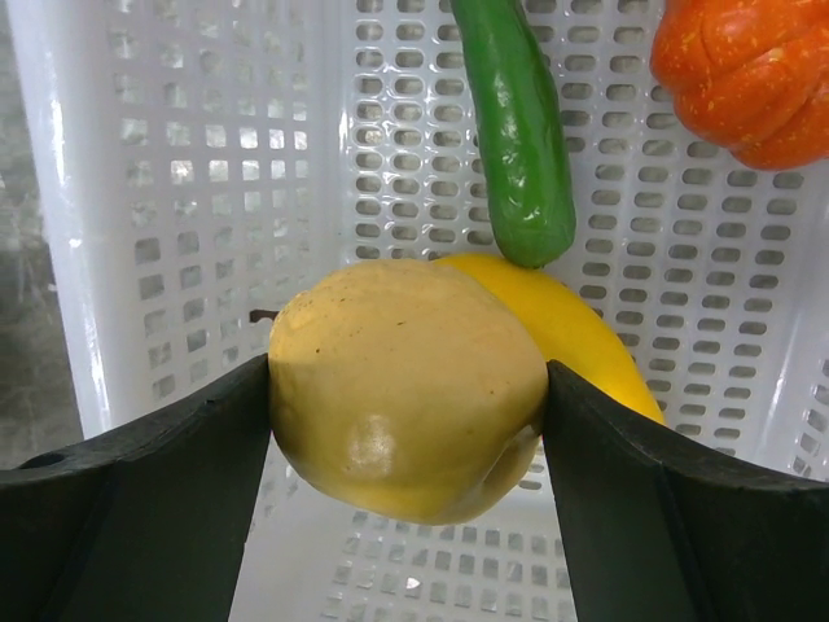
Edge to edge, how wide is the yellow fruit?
6.7 cm
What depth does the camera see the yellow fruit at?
10.8 cm
